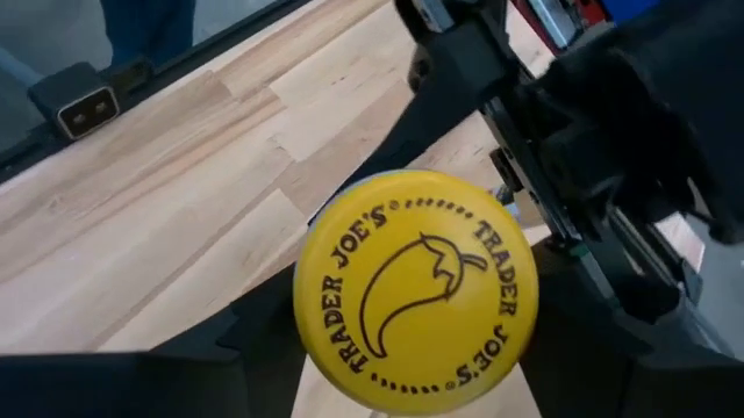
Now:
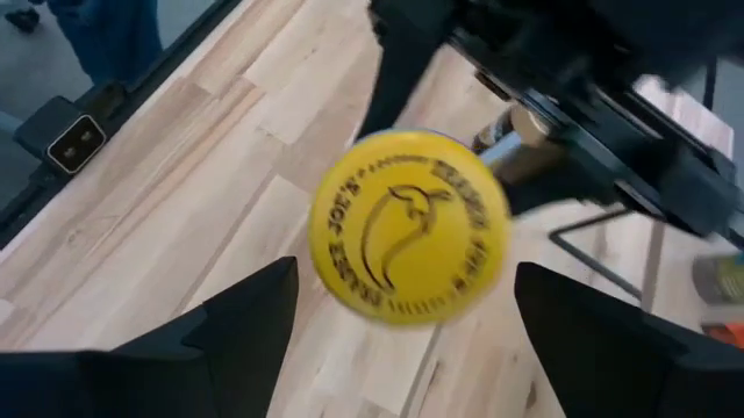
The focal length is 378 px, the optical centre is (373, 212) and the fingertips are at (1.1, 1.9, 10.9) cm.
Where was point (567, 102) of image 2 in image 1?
[583, 213]
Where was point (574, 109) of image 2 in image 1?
[587, 222]
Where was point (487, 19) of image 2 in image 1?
[532, 104]
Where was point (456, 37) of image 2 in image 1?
[490, 106]
